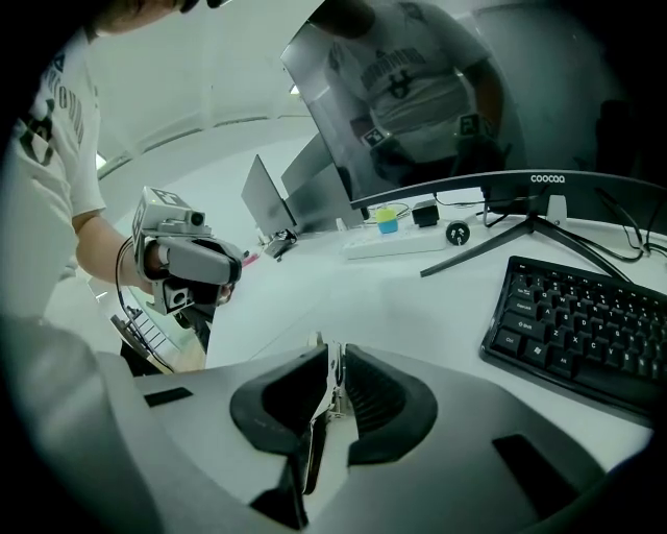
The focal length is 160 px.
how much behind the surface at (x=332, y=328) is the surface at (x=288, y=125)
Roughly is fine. approx. 277 centimeters
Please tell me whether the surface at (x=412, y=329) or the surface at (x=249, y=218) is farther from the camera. the surface at (x=249, y=218)
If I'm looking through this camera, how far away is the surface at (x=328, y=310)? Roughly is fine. approx. 24 centimeters
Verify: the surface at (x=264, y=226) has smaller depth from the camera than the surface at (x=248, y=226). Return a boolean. true
